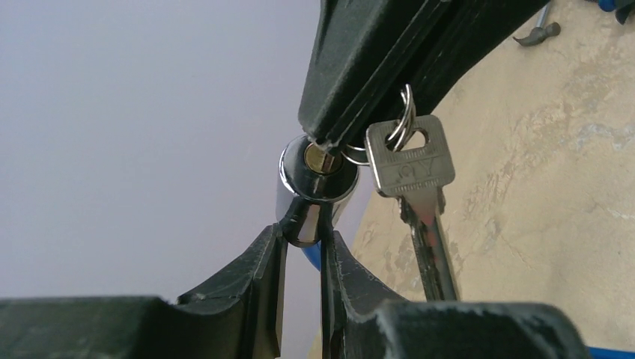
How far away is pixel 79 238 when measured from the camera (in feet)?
1.827

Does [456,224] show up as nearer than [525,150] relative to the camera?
No

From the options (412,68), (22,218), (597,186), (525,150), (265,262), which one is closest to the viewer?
(412,68)

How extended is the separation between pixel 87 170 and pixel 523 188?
67.8cm

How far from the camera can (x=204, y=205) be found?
2.038ft

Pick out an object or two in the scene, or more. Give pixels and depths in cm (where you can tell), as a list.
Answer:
- ring (408, 112)
- spare key (412, 168): 6.9 cm

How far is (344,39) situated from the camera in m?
0.073

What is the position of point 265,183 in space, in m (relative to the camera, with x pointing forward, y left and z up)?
(0.657, 0.116, -0.003)

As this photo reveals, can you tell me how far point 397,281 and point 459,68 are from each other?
19.29 inches

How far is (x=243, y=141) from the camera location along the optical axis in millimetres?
642

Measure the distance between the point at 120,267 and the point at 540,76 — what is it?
0.742 metres

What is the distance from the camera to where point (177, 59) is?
0.599 meters

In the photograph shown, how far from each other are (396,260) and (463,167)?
188mm

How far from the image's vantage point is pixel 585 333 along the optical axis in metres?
0.273

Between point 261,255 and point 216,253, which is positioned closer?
point 261,255

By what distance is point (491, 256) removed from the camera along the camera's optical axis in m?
0.386

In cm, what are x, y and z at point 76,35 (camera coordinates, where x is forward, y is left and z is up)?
(54.8, 42.4, 25.3)

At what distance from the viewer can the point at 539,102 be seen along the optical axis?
0.416m
